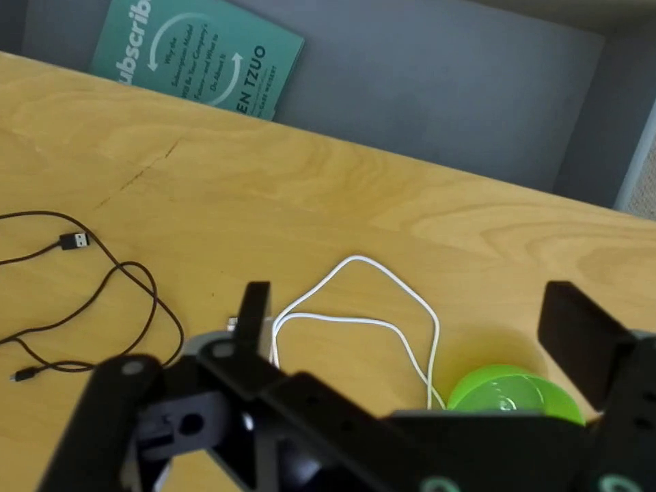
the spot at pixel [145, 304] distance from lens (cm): 47.5
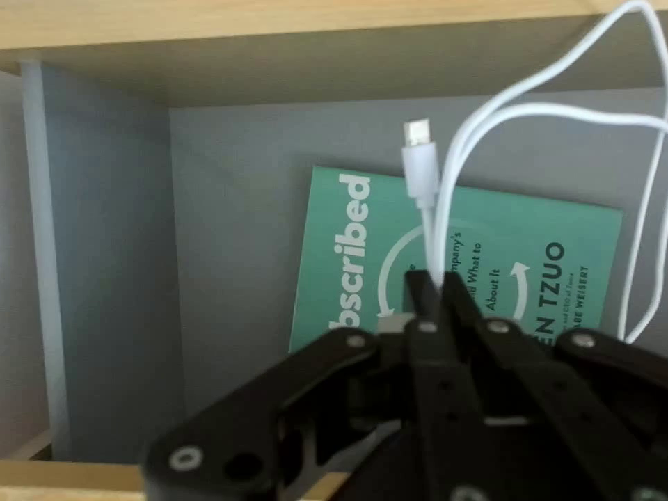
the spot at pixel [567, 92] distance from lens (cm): 37.7
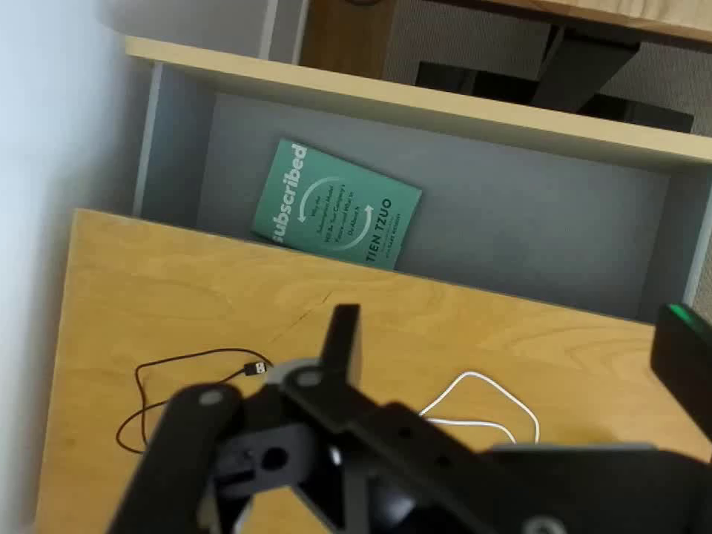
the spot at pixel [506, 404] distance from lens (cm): 62.5
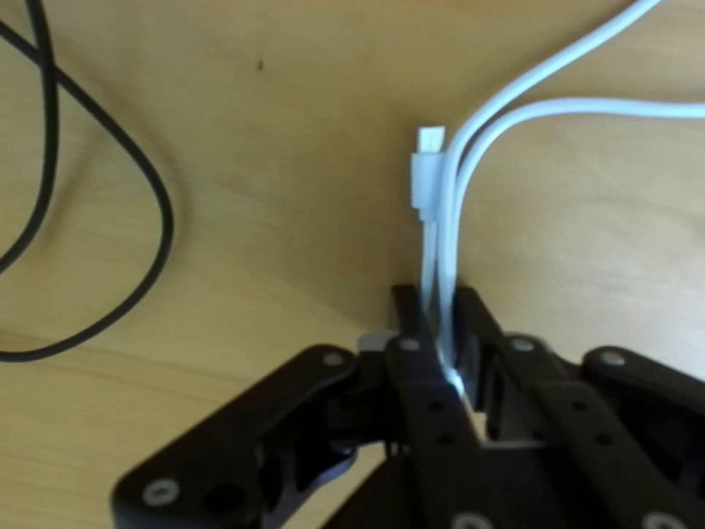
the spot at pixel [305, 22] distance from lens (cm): 15.0
